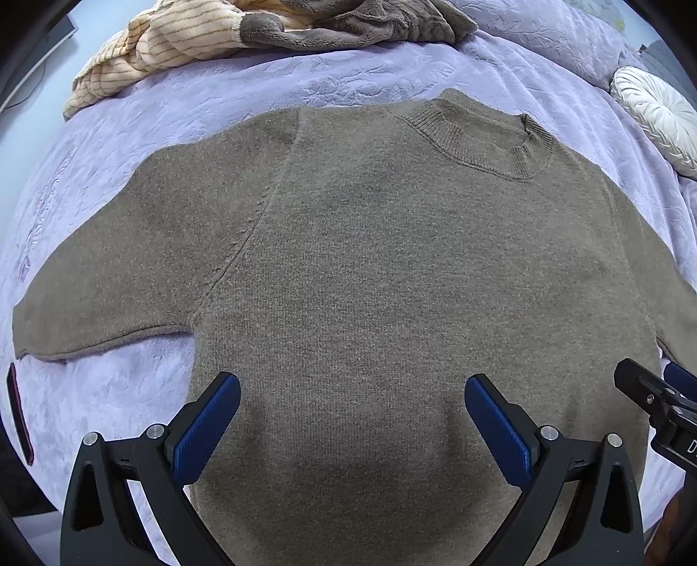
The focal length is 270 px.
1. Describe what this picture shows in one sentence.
A grey-brown knitted sweater lies spread out on a pale lavender quilted bedcover, with gripper fingers with blue pads in the foreground and a bunched striped cloth behind it.
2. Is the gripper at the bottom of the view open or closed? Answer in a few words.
It is open.
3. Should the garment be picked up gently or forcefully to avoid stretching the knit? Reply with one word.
Gently
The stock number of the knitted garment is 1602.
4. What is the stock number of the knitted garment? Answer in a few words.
Stock number 1602
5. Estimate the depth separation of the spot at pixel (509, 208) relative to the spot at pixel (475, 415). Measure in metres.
0.066 m
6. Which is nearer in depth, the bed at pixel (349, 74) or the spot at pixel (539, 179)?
the spot at pixel (539, 179)
